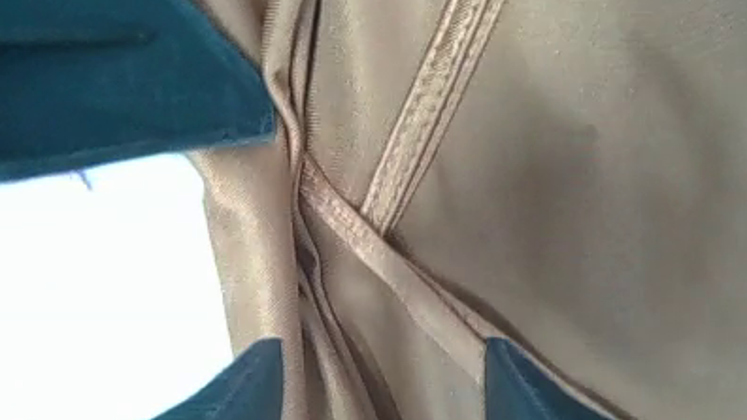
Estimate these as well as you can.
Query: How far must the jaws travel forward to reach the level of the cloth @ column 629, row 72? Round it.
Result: Approx. 4 centimeters
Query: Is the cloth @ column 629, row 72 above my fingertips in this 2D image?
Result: Yes
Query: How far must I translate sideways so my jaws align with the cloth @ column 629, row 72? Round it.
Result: Right by 5 centimeters
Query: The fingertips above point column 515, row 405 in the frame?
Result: Yes
